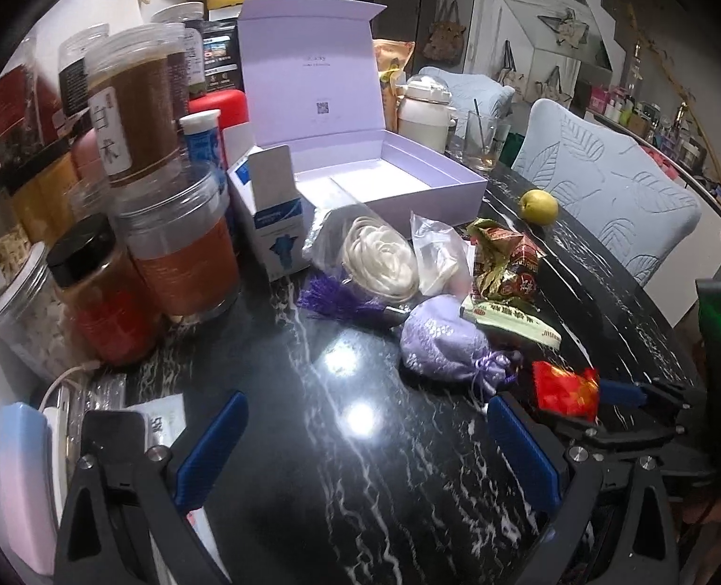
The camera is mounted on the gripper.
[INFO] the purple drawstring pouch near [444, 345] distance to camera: 17.5 cm
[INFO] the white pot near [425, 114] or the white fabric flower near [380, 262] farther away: The white pot
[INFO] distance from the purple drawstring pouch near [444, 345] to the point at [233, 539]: 17.8 cm
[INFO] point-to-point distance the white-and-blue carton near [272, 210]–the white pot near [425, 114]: 36.3 cm
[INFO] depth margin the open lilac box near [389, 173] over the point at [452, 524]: 30.3 cm
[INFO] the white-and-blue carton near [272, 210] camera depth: 20.4 cm
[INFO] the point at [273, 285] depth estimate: 24.6 cm
